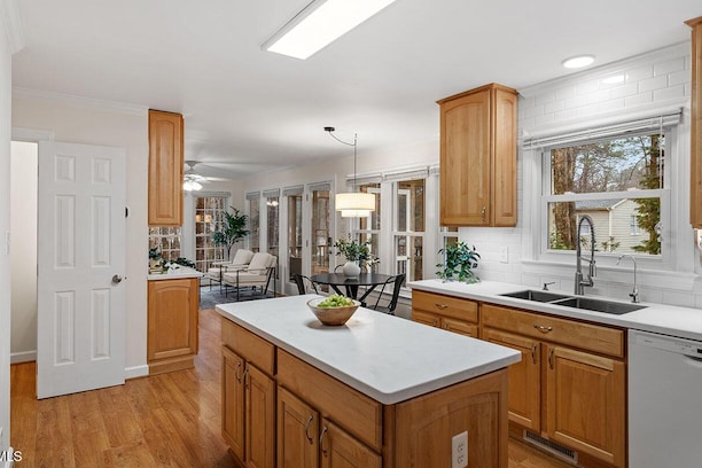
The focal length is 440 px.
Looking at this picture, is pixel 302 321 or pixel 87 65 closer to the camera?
pixel 302 321

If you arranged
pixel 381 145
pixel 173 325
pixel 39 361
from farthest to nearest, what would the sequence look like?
pixel 381 145, pixel 173 325, pixel 39 361

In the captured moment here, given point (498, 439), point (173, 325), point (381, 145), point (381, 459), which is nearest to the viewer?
point (381, 459)

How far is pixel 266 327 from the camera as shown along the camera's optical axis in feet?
6.85

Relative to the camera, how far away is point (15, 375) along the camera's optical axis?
3.98m

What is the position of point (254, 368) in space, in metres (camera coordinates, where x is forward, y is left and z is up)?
(2.15, 0.47, -0.66)

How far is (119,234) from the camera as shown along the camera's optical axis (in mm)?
3697

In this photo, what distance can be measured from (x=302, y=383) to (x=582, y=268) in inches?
87.9

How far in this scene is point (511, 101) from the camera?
3.38 meters

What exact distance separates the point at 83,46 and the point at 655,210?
367 centimetres

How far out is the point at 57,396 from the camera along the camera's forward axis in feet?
11.5

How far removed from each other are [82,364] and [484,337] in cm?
318

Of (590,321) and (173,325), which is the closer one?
(590,321)

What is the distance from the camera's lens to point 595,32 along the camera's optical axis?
7.90 ft

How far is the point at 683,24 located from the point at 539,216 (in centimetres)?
147

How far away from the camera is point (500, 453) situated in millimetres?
1639

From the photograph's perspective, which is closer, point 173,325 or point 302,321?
point 302,321

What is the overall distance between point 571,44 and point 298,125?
8.98ft

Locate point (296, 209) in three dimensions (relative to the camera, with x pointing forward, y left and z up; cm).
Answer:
(787, 98, 44)

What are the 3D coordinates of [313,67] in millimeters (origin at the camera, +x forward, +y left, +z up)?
(2942, 250, 1121)

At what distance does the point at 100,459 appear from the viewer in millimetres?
2582

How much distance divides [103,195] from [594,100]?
3804mm

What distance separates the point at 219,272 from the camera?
8423 mm
